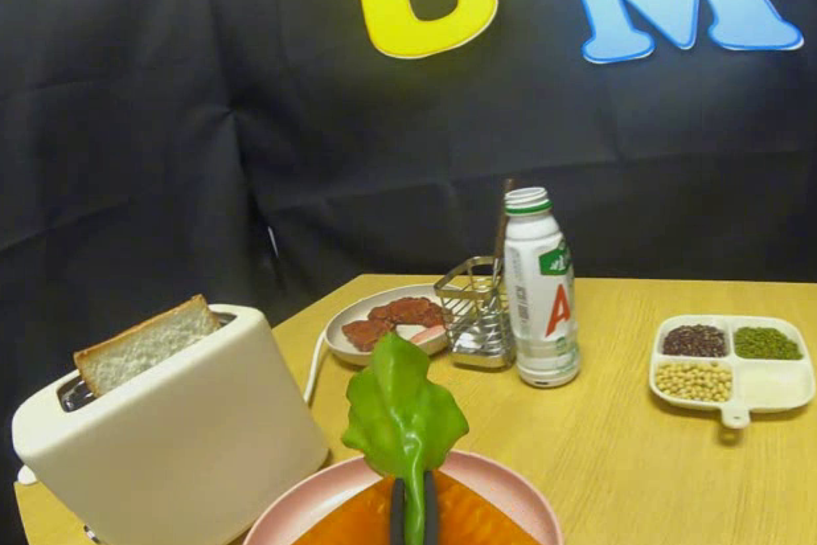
Question: With pixel x growing to the right, is the x of the cream toaster minus the x of the white bottle near (540,290) positive or negative?
Answer: Negative

Question: If x were measured leftward from the right edge, which of the cream toaster and the image centre would have the higher x, the object or the centre?
Answer: The object

Question: Which way, left or right, is the correct direction to pan the camera to centre the white bottle near (540,290)?
Answer: Right

Question: If this photo were converted to a disparity image with closer points shown lighter, which would be darker, the cream toaster or the white bottle near (540,290)?
Answer: The white bottle

